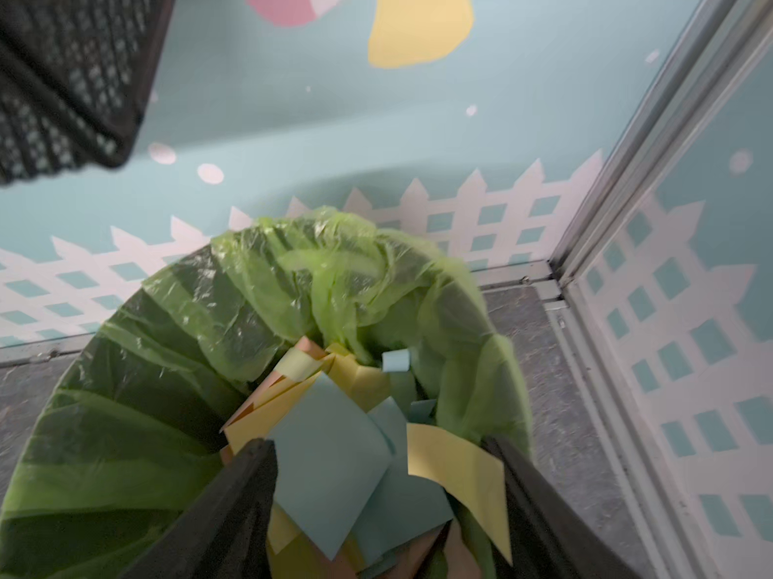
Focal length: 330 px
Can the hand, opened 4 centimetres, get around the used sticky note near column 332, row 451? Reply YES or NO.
NO
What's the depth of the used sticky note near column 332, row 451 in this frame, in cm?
21.9 centimetres
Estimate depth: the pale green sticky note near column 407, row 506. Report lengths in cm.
21.3 centimetres
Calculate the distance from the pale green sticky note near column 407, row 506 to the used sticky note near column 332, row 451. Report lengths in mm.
58 millimetres
